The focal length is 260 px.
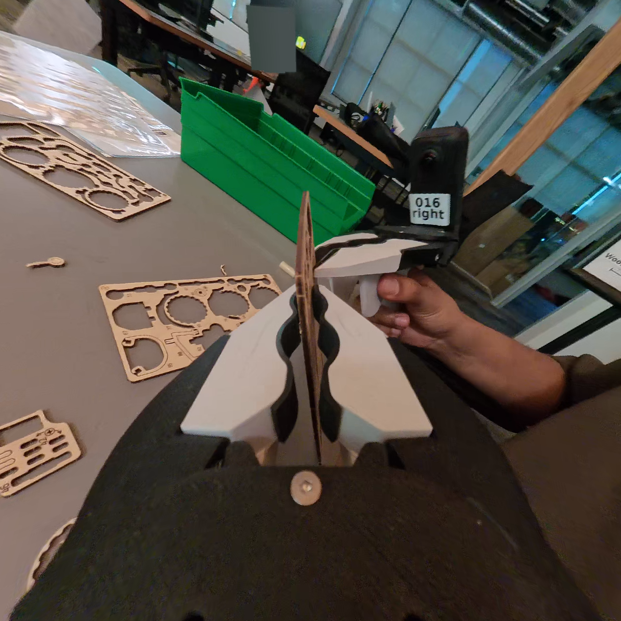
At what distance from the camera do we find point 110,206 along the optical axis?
271mm

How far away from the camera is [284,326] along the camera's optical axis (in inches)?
3.90

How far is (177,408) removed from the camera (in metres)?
0.069

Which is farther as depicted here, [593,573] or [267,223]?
[267,223]

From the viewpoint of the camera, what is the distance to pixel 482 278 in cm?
385.4

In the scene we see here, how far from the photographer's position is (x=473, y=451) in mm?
60

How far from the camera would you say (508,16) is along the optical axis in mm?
3978

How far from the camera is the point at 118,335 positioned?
0.186 meters

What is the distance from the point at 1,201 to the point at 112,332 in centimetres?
15.7

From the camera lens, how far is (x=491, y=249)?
12.085 ft

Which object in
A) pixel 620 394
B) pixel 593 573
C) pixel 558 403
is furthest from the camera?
pixel 558 403

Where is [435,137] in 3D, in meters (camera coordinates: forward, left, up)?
(0.214, -0.102, 0.142)

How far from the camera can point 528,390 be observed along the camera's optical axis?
0.955 feet

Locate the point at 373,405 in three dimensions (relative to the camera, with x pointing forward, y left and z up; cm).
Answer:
(7.0, -1.7, -2.6)

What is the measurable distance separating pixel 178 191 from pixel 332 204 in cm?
20.7

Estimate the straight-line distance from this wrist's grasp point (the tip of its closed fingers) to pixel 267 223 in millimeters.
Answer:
294

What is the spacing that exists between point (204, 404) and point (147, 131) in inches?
20.82

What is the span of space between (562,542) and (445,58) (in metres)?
7.236

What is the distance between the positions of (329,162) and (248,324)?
51.3cm

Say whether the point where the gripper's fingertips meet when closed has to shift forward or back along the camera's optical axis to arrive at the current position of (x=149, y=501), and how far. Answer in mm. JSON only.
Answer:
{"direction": "back", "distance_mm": 103}

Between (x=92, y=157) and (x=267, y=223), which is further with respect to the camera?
(x=267, y=223)

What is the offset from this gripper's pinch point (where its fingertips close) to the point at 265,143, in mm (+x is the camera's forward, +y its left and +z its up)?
(190, 59, 206)

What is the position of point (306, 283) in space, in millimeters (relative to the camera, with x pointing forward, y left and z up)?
(113, 2, 12)

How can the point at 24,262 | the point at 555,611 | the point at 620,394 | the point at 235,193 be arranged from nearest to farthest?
the point at 555,611 → the point at 24,262 → the point at 620,394 → the point at 235,193

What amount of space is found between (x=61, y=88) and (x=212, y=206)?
0.289 metres

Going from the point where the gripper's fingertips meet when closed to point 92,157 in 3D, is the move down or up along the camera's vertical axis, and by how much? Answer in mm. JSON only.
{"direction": "up", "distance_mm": 165}
